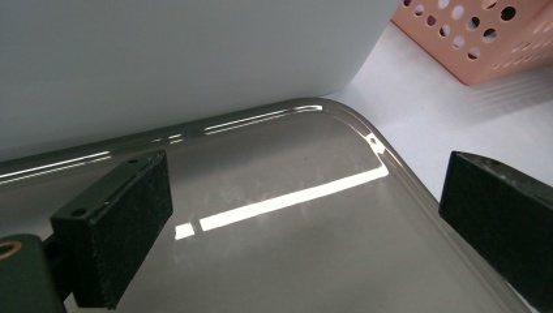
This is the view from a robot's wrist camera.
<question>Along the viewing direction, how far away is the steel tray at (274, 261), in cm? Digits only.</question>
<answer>11.3</answer>
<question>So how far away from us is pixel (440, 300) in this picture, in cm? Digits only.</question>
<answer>11.6</answer>
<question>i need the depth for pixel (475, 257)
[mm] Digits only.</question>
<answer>129</answer>
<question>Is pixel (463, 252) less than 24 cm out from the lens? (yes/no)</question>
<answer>Yes.</answer>
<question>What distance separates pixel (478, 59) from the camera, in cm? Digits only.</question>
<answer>21.2</answer>
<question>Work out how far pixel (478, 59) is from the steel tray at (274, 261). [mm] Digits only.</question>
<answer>216</answer>
